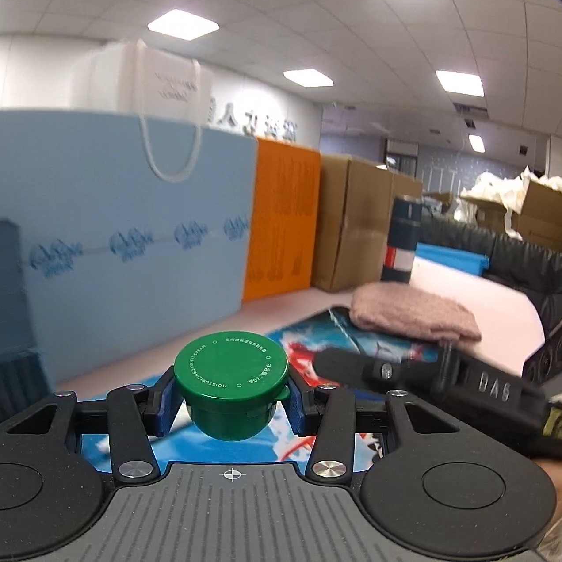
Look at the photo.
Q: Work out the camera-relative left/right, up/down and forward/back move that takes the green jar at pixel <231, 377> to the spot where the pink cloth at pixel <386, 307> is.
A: right by 24.6 centimetres, up by 0.8 centimetres, forward by 37.5 centimetres
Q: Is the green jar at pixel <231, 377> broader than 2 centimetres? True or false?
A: true
